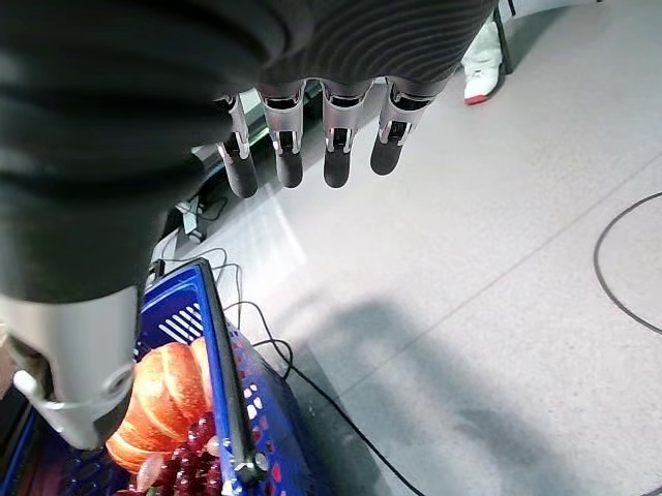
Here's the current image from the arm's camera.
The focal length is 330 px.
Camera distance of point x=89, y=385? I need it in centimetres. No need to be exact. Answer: Depth: 7 centimetres.
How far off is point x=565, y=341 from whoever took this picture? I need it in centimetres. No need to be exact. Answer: 54 centimetres from the camera.
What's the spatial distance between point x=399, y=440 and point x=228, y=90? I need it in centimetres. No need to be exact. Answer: I'd say 62 centimetres.
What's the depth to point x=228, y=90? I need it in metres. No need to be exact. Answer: About 0.06 metres from the camera.
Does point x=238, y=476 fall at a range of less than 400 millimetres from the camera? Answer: Yep.
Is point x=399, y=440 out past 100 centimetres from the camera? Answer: Nope.
